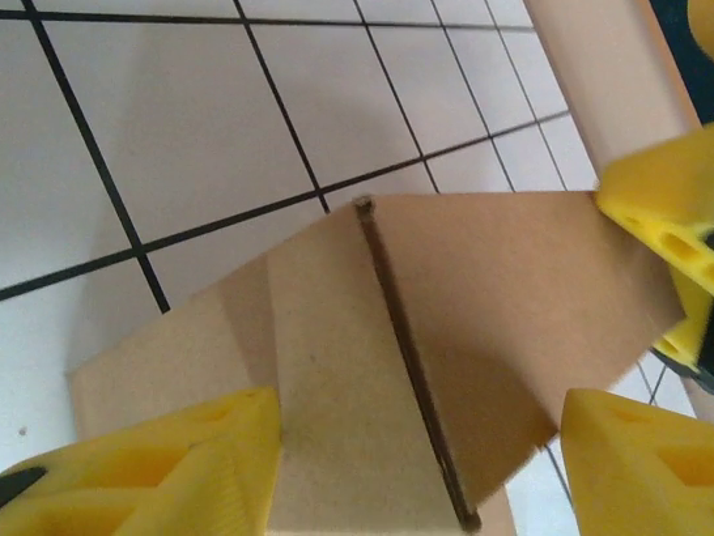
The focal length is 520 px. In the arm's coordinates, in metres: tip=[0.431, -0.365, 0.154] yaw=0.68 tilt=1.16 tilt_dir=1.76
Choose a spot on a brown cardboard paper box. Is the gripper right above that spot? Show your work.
Brown cardboard paper box: at (421, 330)
Spot straight below the gripper: (419, 413)
Error right in the image ≈ -0.013 m
Error up in the image ≈ 0.011 m
Image right, in the arm's axes = (cos(yaw), sin(yaw)) = (cos(0.68), sin(0.68)) = (0.778, 0.629)
Image up, in the arm's axes = (-sin(yaw), cos(yaw)) = (-0.629, 0.778)
Move = error right × image right + error up × image up = -0.013 × (0.778, 0.629) + 0.011 × (-0.629, 0.778) = (-0.017, 0.000) m
New position = tip + move = (0.431, -0.365) + (-0.017, 0.000) = (0.414, -0.365) m
Length of the move = √((-0.017)² + 0.000²) = 0.017 m
Lined up (within 0.02 m)? 0.017 < 0.02, so yes
